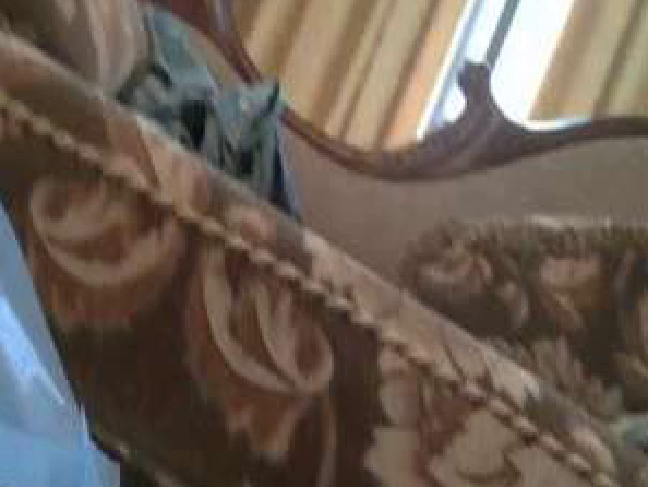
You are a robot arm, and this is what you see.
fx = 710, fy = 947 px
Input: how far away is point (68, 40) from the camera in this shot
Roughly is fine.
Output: ~87 centimetres
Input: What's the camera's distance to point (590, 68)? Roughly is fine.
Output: ~228 centimetres
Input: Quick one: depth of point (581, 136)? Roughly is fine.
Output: ~166 centimetres
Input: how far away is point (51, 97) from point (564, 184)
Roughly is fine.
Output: ~122 centimetres
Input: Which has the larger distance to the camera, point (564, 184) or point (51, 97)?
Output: Point (564, 184)
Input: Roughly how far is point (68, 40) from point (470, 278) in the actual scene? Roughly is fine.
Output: ~72 centimetres
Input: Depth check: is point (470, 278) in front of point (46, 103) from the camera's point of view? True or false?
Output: False
